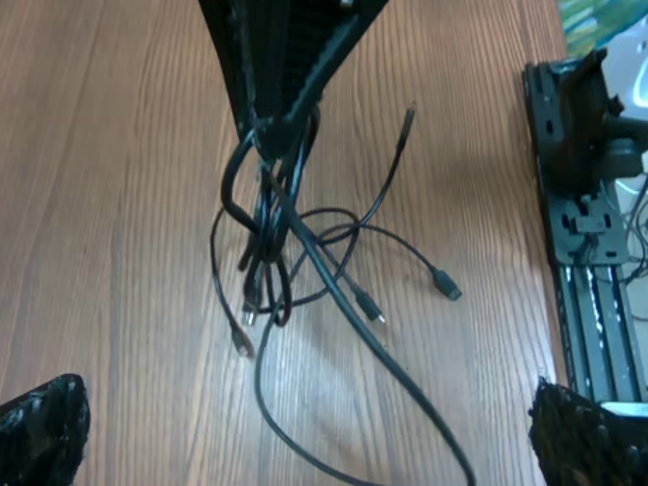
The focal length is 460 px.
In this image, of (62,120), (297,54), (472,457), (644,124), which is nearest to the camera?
(297,54)

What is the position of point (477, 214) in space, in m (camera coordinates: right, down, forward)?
(0.167, -0.031, 0.499)

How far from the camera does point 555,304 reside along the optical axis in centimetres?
46.0

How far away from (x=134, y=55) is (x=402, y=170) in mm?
404

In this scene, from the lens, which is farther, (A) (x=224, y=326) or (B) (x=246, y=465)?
(A) (x=224, y=326)

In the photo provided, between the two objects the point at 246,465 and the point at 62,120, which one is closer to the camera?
the point at 246,465

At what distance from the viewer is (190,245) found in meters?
0.518

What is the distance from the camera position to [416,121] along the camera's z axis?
0.545 metres

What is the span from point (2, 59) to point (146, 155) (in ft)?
0.973

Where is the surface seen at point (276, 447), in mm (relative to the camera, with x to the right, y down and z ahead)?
(-46, 197, 439)

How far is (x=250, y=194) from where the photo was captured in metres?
0.532

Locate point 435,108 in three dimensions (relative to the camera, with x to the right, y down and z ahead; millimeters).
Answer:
(133, -161, 549)

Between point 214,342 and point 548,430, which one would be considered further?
point 214,342

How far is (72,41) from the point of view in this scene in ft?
2.100

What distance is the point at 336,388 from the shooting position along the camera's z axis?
1.483ft

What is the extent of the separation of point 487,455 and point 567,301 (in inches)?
6.49

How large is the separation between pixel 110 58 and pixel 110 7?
9.6cm

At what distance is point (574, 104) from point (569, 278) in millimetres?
171

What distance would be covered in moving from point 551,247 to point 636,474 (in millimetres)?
434

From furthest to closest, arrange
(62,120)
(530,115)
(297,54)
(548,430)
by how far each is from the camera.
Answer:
(62,120) → (530,115) → (297,54) → (548,430)

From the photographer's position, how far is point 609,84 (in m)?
0.340

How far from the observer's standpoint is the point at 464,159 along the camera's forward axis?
1.715 ft

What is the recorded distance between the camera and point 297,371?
0.461 metres
